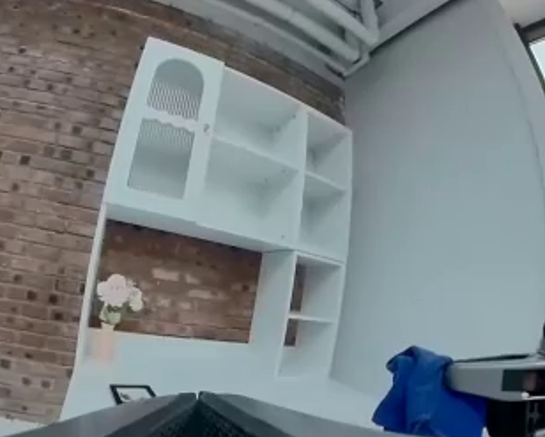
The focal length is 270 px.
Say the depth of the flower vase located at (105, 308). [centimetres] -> Approx. 67.8 centimetres
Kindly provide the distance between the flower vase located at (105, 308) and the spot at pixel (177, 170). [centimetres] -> Approx. 50.0 centimetres
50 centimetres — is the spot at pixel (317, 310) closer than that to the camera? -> No
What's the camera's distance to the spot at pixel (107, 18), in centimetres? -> Approx. 105.6 centimetres
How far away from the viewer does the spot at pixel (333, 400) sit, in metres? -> Approx. 0.803 metres
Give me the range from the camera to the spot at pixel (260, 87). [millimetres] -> Approx. 1095 millimetres
